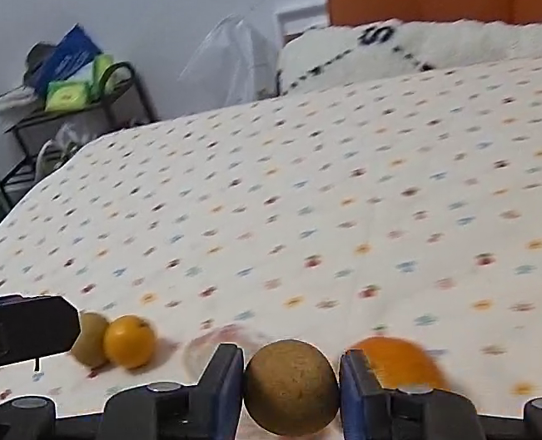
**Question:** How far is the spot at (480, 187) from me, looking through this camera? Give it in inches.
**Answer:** The z-distance from the camera to the spot at (480, 187) is 12.8 inches.

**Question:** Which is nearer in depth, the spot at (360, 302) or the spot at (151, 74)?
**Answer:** In the depth comparison of the spot at (360, 302) and the spot at (151, 74), the closer one is the spot at (360, 302).

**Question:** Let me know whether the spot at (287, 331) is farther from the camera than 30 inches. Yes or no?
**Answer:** No

